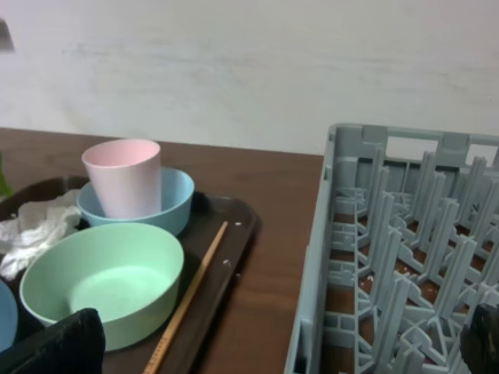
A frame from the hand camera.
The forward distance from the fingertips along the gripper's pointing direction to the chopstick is 13.1 centimetres.
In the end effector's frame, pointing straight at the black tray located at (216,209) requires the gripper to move down.
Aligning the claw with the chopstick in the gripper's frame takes 8.8 centimetres left and 14.1 centimetres down.
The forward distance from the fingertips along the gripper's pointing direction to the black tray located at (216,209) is 33.4 centimetres.
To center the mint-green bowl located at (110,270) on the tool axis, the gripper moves 15.5 centimetres left and 12.5 centimetres down.
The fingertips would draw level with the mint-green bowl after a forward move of 21.0 centimetres.
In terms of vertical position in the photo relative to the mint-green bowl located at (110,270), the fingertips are further down.
